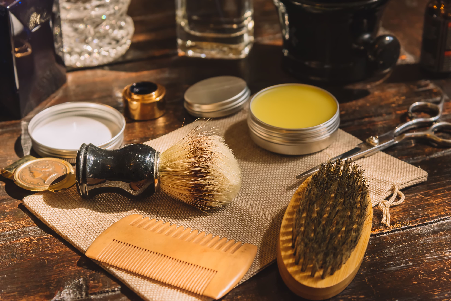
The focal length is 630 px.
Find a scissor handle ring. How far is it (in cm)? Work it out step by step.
Location: (426, 106)
Edge pixels: (407, 110), (441, 111)
Size in pixels = √((441 − 407)² + (111 − 110)²) = 34 px
Real size ≈ 2.7 cm
Depth = focal length × real size ÷ size in pixels = 630 × 2.7 ÷ 34 = 50.0 cm
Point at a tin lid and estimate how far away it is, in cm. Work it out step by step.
Location: (76, 129)
Edge pixels: (29, 135), (124, 122)
Size in pixels = √((124 − 29)² + (135 − 122)²) = 96 px
Real size ≈ 7.3 cm
Depth = focal length × real size ÷ size in pixels = 630 × 7.3 ÷ 96 = 47.9 cm
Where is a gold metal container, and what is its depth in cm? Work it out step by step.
Location: (144, 100)
Edge pixels: (122, 96), (164, 103)
Size in pixels = √((164 − 122)² + (103 − 96)²) = 43 px
Real size ≈ 3.4 cm
Depth = focal length × real size ÷ size in pixels = 630 × 3.4 ÷ 43 = 49.8 cm
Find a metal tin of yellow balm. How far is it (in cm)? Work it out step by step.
Location: (293, 118)
Edge pixels: (247, 118), (338, 118)
Size in pixels = 338 − 247 = 91 px
Real size ≈ 6.7 cm
Depth = focal length × real size ÷ size in pixels = 630 × 6.7 ÷ 91 = 46.4 cm
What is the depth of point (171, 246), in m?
0.385
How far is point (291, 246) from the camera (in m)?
0.376
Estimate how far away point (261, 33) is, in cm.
63.9
